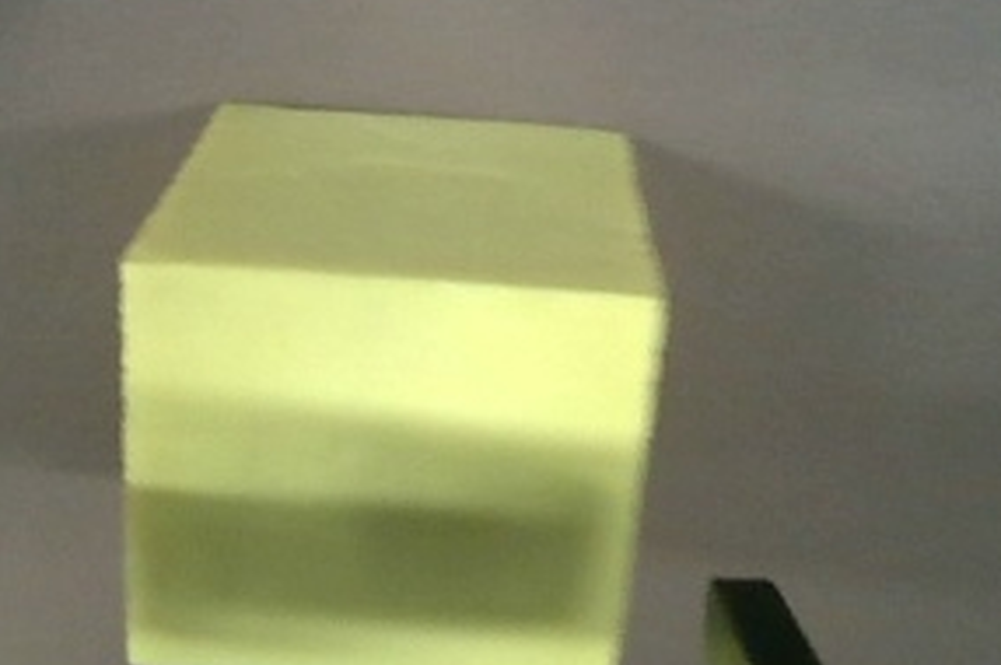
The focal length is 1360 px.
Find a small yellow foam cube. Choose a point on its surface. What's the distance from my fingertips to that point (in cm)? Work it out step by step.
Where the fingertips would meet: at (307, 643), depth ≈ 16.4 cm
Small yellow foam cube: at (390, 397), depth ≈ 15.6 cm
Ahead = object depth - fingertip depth = 15.6 - 16.4 = -0.8 cm
Right of the fingertips ≈ 1.0 cm
Down from the fingertips ≈ -3.2 cm
Straight-line distance = √(ahead² + right² + down²) = √((-0.8)² + 1.0² + (-3.2)²) = 3.4 cm
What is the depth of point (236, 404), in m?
0.158
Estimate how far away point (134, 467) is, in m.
0.162
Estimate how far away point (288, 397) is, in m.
0.157
